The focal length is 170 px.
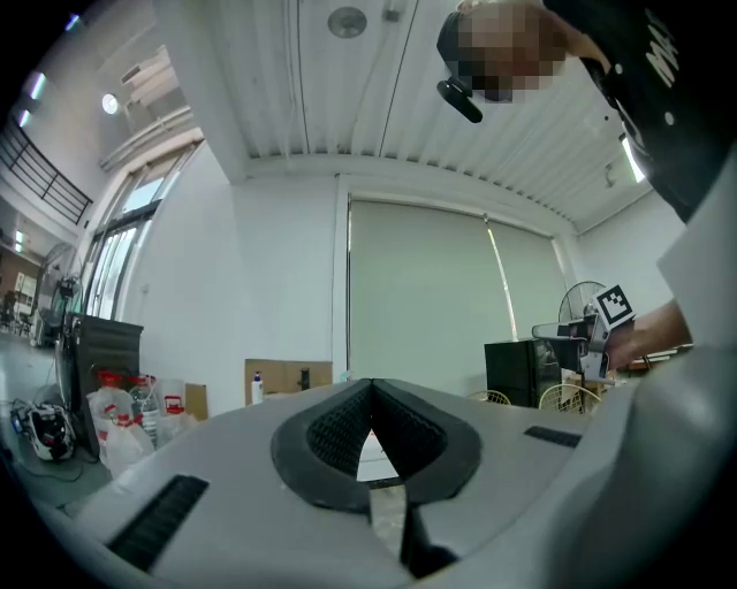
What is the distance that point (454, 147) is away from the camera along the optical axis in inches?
52.08

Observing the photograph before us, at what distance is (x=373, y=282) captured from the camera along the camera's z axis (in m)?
1.46

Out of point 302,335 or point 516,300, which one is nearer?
point 302,335

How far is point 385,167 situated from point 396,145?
0.831 ft

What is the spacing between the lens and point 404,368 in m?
1.30

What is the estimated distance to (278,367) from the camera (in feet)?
3.31

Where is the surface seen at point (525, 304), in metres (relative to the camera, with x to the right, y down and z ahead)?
(1.797, 0.129, 1.613)

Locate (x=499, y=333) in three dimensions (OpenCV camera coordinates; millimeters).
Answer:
(1282, 399, 1475)

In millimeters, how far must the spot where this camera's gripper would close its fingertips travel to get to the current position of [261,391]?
959

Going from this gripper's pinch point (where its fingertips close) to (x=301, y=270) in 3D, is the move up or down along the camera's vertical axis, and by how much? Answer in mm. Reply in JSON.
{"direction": "up", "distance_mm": 218}

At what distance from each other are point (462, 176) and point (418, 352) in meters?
1.95

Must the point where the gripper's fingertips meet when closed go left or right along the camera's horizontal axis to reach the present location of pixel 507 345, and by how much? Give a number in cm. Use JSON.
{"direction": "right", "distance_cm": 85.4}

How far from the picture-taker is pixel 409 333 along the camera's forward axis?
54.19 inches

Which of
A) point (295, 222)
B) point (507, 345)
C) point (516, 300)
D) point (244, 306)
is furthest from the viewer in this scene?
point (516, 300)

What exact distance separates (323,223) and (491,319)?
179.7 centimetres

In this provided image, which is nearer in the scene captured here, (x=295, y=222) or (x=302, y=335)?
(x=302, y=335)

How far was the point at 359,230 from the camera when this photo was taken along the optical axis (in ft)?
5.18

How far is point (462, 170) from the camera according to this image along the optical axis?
5.181ft

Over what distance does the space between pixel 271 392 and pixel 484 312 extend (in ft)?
6.24

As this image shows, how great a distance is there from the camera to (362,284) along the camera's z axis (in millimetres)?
1439

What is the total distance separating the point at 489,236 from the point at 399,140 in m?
1.47

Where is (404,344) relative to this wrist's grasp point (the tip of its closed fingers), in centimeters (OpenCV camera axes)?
(26.8, 36.1, 123.7)

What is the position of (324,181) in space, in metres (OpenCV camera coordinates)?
(-0.450, -1.094, 1.488)

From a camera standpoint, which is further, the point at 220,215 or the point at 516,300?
the point at 516,300

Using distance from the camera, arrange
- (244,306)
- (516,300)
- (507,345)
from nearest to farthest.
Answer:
(507,345)
(244,306)
(516,300)

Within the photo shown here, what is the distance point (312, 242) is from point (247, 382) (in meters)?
1.13

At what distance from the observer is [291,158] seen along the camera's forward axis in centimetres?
138.5
